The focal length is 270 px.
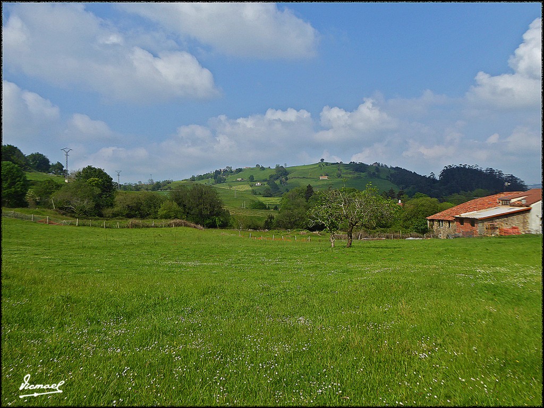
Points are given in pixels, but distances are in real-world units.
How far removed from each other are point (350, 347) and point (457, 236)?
2243 inches

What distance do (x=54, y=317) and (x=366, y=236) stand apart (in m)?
72.3

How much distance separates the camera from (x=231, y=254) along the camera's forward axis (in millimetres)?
31891

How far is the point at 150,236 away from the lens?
4972 cm

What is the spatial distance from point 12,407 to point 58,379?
73cm

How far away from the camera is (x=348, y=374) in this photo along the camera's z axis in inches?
210

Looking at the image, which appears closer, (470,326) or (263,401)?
(263,401)

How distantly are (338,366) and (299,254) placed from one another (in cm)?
2501

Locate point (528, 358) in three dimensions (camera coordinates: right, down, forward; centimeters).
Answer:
(528, 317, 553)

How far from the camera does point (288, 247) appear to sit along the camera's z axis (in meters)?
41.1

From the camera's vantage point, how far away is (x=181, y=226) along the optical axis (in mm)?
78625

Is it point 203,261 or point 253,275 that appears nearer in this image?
point 253,275

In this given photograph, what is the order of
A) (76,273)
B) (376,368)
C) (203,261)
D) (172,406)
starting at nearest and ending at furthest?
1. (172,406)
2. (376,368)
3. (76,273)
4. (203,261)

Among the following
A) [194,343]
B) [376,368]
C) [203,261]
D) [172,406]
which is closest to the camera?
[172,406]

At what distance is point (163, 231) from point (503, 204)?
227 feet

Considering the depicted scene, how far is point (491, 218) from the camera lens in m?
46.7

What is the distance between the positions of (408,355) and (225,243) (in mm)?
43438

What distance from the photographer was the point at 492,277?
12461 mm

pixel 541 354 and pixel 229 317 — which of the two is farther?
pixel 229 317

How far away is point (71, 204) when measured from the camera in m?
77.9

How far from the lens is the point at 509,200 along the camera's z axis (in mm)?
49281

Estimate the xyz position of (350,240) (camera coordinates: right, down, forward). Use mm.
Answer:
(10483, 4939, 36000)

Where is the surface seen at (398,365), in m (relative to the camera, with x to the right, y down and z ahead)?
(2.62, 3.36, 5.59)
